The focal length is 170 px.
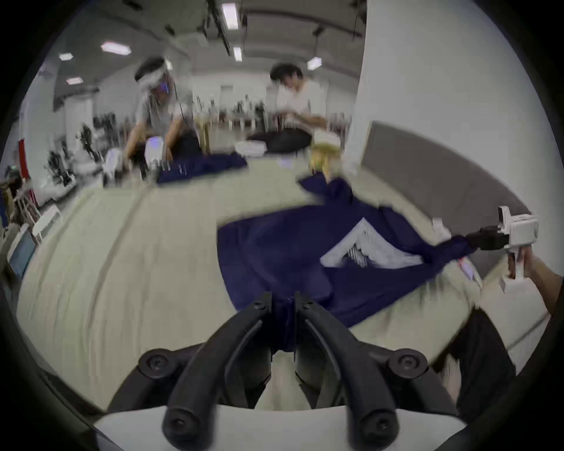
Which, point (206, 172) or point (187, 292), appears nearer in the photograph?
point (187, 292)

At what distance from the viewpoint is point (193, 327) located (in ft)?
0.735

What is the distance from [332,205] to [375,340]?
1.393 ft

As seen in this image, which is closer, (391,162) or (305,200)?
(305,200)

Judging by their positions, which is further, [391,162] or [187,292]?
[391,162]

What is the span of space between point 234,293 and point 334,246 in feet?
0.846

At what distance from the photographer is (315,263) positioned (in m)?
0.348

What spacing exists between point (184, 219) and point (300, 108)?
1152 millimetres

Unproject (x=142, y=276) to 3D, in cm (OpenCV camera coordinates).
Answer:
(-30.7, 11.2, 27.3)

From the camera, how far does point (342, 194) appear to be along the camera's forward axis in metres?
0.581

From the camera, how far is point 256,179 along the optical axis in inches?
27.02

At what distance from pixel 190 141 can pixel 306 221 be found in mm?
1097

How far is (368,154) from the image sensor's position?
1.015 meters

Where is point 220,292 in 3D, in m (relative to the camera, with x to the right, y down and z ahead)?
(-0.117, 0.125, 0.287)

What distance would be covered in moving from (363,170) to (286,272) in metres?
1.011

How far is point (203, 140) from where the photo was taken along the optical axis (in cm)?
114.9

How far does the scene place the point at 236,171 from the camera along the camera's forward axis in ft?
2.452

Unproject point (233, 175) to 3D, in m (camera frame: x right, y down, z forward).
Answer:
(-0.219, -0.227, 0.704)

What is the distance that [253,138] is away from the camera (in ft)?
4.531

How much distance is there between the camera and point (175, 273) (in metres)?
0.299

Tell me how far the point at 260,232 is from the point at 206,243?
13.4 cm

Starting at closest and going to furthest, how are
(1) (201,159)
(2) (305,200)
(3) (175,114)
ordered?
1. (2) (305,200)
2. (1) (201,159)
3. (3) (175,114)

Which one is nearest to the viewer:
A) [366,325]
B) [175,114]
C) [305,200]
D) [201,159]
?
[366,325]
